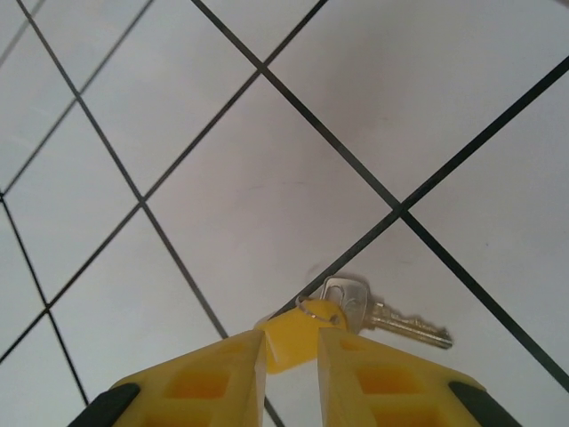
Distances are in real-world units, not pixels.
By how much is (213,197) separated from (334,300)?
8.0cm

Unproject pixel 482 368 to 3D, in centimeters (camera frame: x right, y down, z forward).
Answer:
(7.1, 5.5, 12.5)

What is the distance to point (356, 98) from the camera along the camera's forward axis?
15.6 cm

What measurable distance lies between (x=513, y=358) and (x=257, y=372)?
99 mm

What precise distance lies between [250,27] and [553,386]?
0.665ft

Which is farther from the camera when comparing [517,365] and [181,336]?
[181,336]

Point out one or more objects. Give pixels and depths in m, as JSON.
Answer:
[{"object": "yellow-tagged key", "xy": [369, 311], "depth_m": 0.142}]

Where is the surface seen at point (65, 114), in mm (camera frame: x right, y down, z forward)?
(-151, -71, 240)

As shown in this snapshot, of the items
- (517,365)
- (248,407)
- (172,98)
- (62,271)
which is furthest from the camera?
(62,271)

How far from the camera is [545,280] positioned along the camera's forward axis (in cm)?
12.1

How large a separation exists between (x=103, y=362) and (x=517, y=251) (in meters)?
0.21

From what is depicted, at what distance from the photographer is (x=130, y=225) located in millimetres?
203

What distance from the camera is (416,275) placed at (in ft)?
0.45

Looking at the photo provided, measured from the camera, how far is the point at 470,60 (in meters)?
0.14

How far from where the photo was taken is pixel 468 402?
5.7 cm

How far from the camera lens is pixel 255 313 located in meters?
0.16

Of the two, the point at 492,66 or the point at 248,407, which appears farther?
the point at 492,66

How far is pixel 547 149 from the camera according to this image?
12.5 cm
